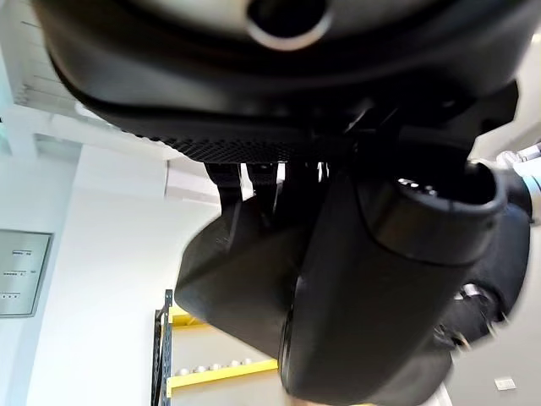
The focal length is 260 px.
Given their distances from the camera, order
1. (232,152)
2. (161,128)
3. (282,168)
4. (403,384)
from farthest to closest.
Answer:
(403,384), (282,168), (232,152), (161,128)

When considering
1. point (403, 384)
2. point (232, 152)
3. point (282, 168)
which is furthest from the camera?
point (403, 384)

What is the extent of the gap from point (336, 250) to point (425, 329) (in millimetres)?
36

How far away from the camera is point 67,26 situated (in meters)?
0.042

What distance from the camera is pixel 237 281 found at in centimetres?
11.2

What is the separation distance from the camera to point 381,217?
60mm

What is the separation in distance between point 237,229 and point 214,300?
0.038 metres

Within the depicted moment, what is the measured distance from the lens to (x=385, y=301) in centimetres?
6.9

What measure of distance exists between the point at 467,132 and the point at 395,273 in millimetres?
38

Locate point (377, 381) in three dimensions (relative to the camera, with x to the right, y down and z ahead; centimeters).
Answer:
(3.4, 6.0, 9.2)

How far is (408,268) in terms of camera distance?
6.4 centimetres

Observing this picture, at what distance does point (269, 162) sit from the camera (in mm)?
91

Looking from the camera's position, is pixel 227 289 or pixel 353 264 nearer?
pixel 353 264

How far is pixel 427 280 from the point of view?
2.57 inches

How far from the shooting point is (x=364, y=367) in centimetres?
8.7

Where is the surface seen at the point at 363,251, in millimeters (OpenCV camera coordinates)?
(20, 9, 65)

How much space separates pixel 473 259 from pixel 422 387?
187 millimetres

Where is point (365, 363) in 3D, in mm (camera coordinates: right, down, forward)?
(27, 50, 85)

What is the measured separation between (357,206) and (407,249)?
0.016m

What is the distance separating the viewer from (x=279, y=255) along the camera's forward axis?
101mm

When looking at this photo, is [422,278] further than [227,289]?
No

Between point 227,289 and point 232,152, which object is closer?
point 232,152

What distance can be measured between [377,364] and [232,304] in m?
0.066
